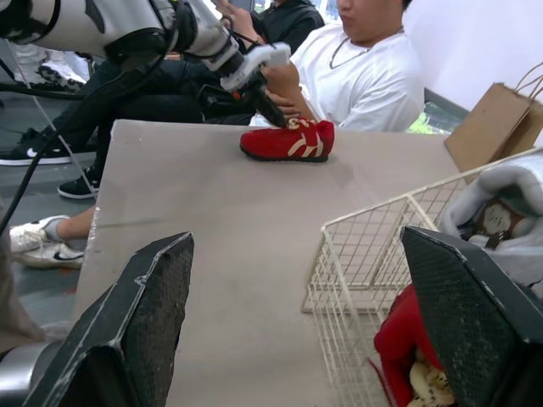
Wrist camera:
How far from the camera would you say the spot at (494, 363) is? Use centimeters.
Approximately 6.2 cm.
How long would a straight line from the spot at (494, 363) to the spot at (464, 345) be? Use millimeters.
Around 9 mm.
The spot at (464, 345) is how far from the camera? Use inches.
Maybe 2.8 in.
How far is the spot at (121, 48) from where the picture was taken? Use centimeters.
It's roughly 32.9 cm from the lens.
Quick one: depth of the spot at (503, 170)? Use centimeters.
The camera is 17.5 cm from the spot at (503, 170).
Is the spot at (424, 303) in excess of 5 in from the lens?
no
